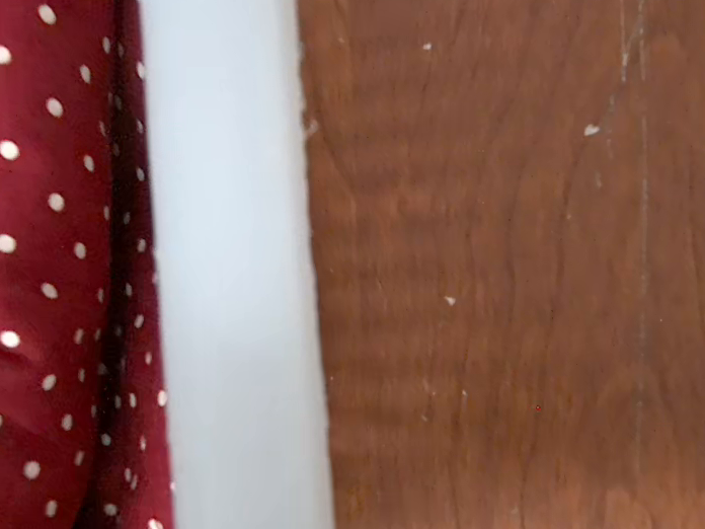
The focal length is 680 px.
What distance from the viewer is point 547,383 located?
158mm

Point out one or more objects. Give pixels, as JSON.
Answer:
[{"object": "white plastic lattice basket", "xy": [238, 235]}]

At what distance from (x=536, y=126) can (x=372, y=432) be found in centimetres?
7.8

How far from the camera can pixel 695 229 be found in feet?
0.510

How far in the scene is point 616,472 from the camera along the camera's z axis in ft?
0.502

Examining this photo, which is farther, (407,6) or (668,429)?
(407,6)

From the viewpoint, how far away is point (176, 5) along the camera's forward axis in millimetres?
67

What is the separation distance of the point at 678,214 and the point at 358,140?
2.93 inches

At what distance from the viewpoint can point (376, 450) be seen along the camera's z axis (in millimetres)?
166

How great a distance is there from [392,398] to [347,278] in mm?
30

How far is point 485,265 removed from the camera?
0.165 m

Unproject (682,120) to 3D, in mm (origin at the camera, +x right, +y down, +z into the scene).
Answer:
(71, -29, 158)

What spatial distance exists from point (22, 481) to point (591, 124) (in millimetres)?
145

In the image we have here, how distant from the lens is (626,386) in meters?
0.155

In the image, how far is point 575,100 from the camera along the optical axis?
0.164 meters

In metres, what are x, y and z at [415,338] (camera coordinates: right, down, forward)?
(0.014, 0.017, 0.167)
